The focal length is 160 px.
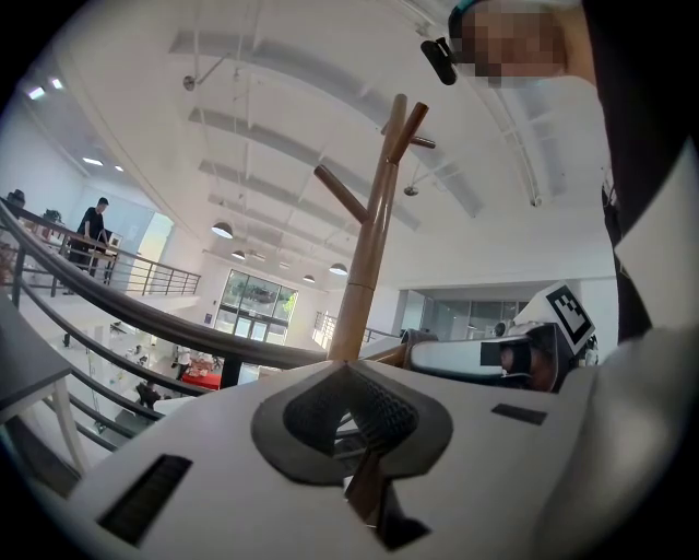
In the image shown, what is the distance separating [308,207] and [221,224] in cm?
211.6

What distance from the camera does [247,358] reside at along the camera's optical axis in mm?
467

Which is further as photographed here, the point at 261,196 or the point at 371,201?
the point at 261,196

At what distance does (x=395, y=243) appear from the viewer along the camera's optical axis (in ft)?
14.961

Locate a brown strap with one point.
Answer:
(364, 489)

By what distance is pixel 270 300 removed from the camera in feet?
20.158

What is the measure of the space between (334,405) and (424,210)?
3.837 metres

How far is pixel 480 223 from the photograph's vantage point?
2771 mm

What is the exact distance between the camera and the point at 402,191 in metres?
2.917

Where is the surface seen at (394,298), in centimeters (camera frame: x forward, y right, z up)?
(433.4, 123.8, -50.8)

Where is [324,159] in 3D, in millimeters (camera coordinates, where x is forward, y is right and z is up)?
(2690, -451, 2264)

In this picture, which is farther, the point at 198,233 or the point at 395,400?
the point at 198,233

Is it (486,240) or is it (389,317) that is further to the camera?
(389,317)

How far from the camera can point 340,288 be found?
6.230 metres

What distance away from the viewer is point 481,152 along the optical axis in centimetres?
158.4

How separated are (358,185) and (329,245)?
7.842ft

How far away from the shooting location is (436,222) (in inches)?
133.12

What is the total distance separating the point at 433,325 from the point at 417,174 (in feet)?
14.488
